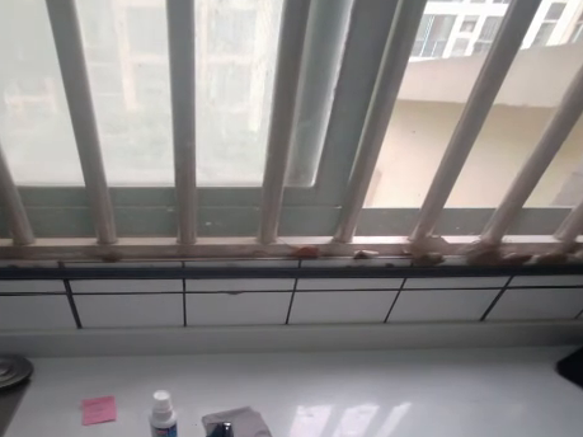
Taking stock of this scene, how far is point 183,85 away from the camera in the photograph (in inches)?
17.42

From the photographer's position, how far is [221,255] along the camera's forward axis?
1.682 ft

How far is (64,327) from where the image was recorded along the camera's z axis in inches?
19.65

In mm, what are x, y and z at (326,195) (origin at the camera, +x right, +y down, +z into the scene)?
(46, -39, 647)

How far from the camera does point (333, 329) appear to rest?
23.72 inches

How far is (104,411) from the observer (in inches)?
15.55

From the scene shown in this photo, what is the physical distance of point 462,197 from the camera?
208.8 centimetres

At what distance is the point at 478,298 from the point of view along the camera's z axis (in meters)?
0.653

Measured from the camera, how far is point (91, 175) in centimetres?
45.6

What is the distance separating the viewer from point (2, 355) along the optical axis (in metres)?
0.479

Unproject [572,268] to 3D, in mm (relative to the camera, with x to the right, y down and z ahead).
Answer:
(378, 100, 642)

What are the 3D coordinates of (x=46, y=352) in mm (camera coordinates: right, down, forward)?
(-353, 247, 500)
